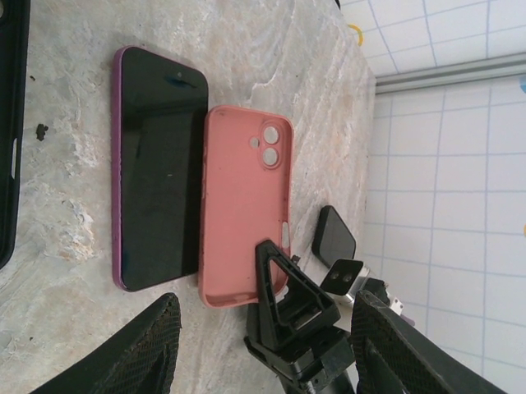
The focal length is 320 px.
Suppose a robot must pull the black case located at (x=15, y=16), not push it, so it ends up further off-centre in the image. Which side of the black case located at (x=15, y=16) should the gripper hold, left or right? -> left
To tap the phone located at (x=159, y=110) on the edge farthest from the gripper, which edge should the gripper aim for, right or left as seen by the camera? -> left
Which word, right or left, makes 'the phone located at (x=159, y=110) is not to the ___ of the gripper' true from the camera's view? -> right
